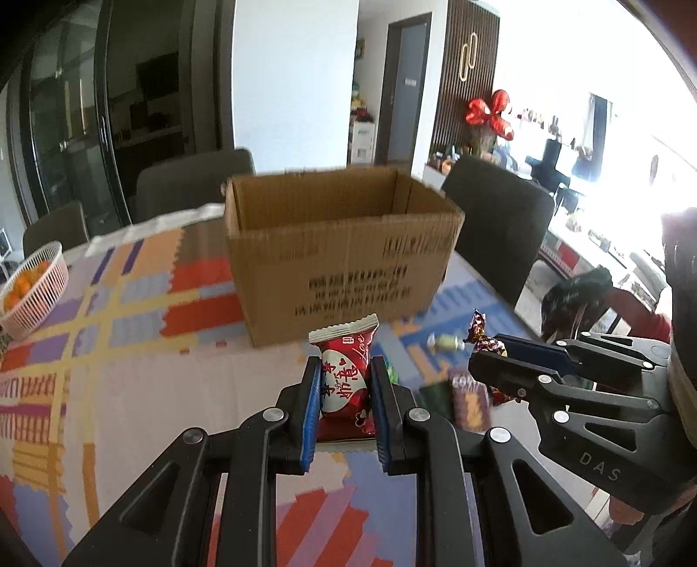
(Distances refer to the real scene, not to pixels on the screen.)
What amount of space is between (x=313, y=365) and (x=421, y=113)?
9.335 ft

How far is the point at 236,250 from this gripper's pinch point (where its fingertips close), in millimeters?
129

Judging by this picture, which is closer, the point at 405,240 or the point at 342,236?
the point at 342,236

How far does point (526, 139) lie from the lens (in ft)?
7.767

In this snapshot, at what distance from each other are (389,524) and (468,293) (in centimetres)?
33.9

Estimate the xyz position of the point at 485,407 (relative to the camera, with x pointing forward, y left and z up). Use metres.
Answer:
(0.233, -0.146, -0.114)

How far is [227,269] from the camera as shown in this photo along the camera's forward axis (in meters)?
0.395

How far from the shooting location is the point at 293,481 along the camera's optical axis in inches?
7.54

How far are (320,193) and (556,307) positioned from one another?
579 millimetres

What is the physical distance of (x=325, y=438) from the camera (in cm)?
10.2

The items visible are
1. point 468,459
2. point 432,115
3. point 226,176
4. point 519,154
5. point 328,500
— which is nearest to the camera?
point 468,459

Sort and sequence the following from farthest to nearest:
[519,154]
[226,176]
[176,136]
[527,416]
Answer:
[519,154] > [176,136] > [226,176] > [527,416]

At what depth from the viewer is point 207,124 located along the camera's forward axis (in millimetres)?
1073

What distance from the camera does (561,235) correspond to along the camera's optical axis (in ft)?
4.915

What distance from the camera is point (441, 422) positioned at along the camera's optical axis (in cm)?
7.3

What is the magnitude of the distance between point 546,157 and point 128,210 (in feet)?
14.405

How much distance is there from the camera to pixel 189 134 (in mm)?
1140

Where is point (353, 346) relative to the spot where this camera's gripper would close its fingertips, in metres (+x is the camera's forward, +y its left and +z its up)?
(-0.015, -0.004, 0.013)

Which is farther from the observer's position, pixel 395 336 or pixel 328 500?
pixel 395 336

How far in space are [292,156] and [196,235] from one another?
3.219 ft

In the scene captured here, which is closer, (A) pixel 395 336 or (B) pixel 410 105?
(A) pixel 395 336

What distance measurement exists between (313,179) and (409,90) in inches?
141.58

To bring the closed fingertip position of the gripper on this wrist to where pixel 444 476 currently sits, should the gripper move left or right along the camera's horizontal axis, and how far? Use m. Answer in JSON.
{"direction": "right", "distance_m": 0.025}

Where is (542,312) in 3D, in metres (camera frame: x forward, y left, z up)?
(0.573, -0.527, -0.042)

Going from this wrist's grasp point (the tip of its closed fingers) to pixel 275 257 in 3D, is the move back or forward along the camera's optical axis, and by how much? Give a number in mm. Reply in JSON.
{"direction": "forward", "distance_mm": 82}

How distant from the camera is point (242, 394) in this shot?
25.0 centimetres

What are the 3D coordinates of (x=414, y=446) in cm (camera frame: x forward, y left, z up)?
(6.9, -2.1, -4.4)
